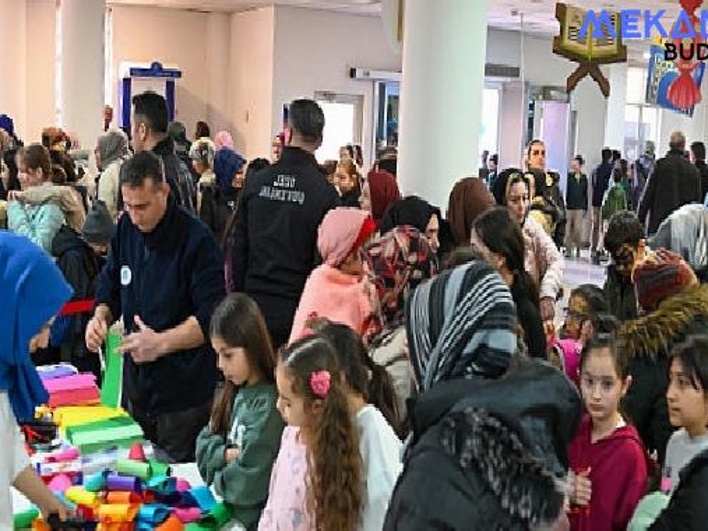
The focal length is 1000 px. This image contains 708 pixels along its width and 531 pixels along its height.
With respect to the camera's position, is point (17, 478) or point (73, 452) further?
point (73, 452)

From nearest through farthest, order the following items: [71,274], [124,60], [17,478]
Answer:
[17,478] < [71,274] < [124,60]

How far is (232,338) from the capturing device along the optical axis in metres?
3.20

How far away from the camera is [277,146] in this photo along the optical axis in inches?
362

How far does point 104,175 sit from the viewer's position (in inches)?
247

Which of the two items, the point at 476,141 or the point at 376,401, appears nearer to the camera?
the point at 376,401

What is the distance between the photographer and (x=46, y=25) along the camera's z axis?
1551cm

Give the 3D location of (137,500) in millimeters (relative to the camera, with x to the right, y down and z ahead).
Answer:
(-631, 686, 2910)

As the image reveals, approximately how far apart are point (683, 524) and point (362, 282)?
5.59ft

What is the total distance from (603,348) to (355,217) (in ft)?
3.34

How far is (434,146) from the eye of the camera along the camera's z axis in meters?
5.89

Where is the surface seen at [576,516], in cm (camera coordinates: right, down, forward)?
(61, 69, 273)

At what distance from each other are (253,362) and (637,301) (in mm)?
1588

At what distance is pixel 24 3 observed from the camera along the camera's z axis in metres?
15.3

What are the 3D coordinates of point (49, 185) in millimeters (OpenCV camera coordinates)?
(-1744, -460, 5725)

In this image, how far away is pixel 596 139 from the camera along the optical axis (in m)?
18.7

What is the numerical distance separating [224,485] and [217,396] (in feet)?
1.58

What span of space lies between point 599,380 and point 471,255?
0.58 metres

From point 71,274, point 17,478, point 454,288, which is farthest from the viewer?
point 71,274

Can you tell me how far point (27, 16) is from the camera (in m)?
15.4

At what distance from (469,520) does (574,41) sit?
281 inches

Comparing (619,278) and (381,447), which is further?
(619,278)

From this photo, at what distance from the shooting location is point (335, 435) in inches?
98.4
